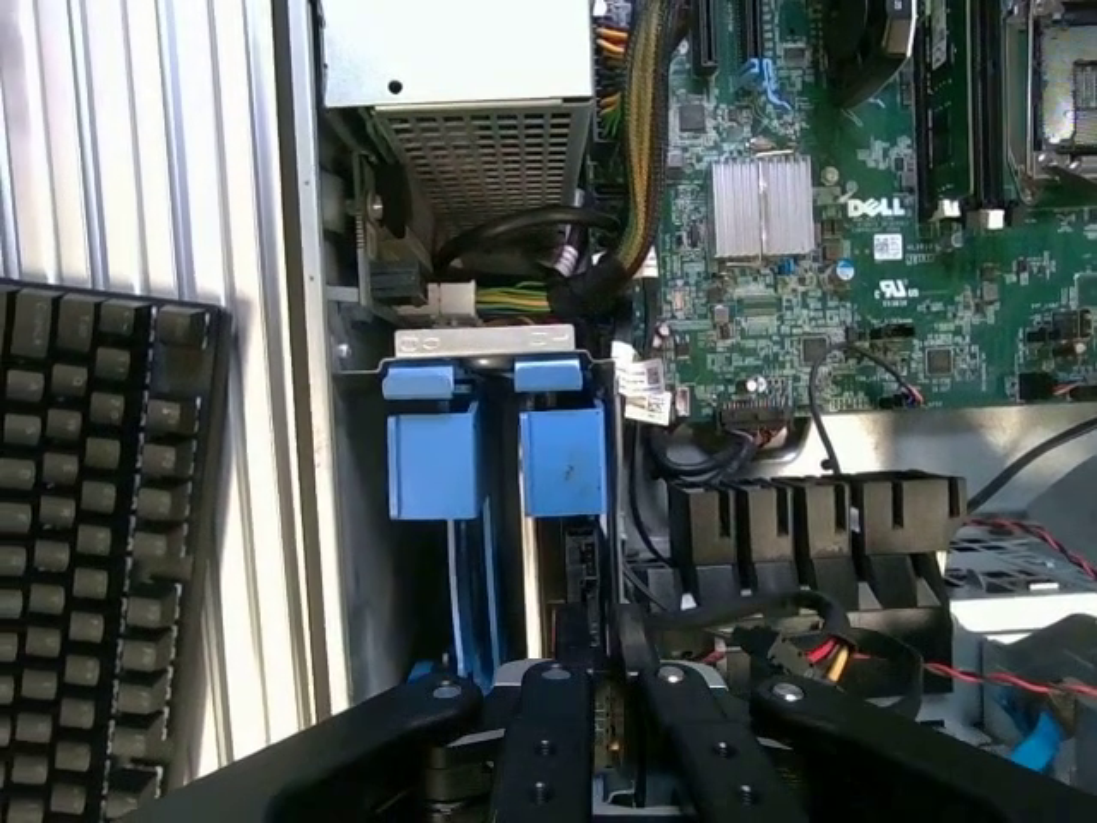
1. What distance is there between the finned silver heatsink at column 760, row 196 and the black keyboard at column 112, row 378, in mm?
It's about 293 mm.
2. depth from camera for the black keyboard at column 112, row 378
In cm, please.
Maybe 29 cm.
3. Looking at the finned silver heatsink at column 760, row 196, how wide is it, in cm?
It's about 4 cm across.
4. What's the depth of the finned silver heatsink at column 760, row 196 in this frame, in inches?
Estimated at 12 in.
